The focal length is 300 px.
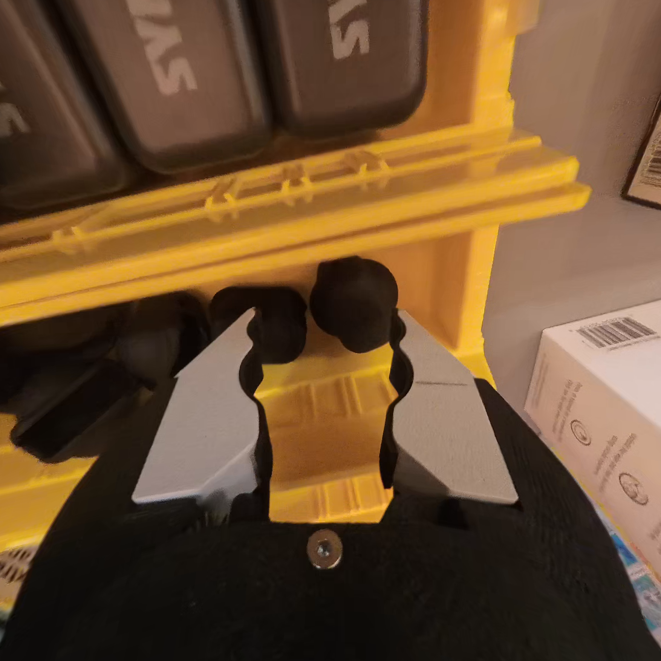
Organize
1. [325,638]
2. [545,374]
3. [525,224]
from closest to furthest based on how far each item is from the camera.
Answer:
1. [325,638]
2. [525,224]
3. [545,374]

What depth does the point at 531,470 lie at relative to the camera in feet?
0.215

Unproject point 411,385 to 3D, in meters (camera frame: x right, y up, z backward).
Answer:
(0.024, -0.016, -0.089)

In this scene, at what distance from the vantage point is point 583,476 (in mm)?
230

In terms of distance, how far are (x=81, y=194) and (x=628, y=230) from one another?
29.2cm

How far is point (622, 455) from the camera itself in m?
0.191

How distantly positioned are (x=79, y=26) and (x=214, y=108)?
0.034 m

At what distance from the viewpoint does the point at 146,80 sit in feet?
0.277

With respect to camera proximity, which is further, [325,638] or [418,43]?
[418,43]

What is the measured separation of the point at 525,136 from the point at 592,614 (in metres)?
0.117

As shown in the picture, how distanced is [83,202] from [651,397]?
296 millimetres

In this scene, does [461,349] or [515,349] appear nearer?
[461,349]

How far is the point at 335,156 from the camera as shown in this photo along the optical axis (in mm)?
107

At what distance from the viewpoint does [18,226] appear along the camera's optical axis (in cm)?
10.7

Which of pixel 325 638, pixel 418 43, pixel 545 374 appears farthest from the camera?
pixel 545 374

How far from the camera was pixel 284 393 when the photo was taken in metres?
0.174

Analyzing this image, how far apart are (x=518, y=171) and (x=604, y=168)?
157 millimetres

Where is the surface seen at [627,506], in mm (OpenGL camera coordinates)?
(194, -115, -197)

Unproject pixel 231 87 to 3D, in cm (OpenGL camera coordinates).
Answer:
(-2.8, 6.9, -8.8)

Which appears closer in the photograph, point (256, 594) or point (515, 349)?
point (256, 594)

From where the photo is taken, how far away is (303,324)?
164 mm

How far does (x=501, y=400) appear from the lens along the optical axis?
0.084m

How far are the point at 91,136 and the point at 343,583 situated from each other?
0.128m
